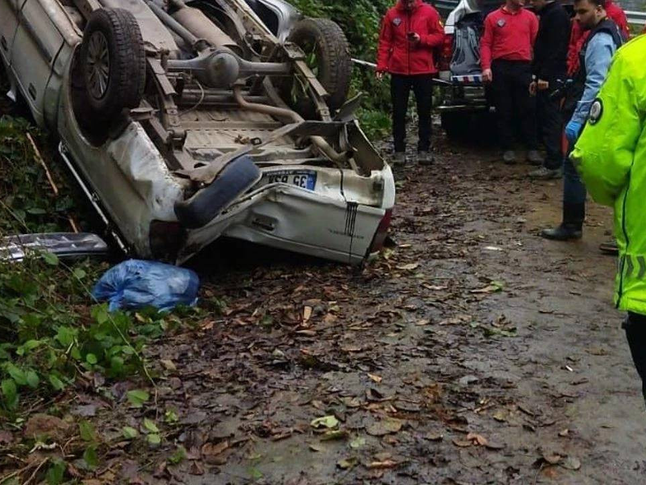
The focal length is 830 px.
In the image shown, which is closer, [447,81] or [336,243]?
[336,243]

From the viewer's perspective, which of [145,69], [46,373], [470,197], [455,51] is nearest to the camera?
[46,373]

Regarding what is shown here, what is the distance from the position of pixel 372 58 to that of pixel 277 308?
8.62 meters

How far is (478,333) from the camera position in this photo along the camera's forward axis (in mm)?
4490

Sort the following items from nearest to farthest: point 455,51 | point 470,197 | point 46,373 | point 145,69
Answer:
1. point 46,373
2. point 145,69
3. point 470,197
4. point 455,51

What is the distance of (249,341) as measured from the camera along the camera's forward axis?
436 centimetres

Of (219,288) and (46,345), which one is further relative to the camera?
(219,288)

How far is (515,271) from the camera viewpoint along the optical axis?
5586 mm

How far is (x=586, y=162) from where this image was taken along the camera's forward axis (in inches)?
93.0

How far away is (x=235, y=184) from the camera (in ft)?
15.1

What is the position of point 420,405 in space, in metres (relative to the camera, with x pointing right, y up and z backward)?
(0.42, -0.71, -3.64)

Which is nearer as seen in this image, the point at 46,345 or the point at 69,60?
the point at 46,345

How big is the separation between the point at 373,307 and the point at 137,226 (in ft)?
4.80

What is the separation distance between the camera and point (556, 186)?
8.13m

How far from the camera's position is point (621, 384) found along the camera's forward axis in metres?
3.88

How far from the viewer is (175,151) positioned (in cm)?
506

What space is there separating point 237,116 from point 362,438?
329 cm

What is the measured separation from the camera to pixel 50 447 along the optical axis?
10.6 ft

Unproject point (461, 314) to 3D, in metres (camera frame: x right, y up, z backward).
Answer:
(0.79, -0.41, -4.77)

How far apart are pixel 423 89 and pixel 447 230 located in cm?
261

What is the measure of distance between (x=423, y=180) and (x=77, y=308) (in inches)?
187

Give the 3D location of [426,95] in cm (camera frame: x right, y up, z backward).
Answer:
(110, 156, -886)

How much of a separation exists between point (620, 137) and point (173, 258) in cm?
317
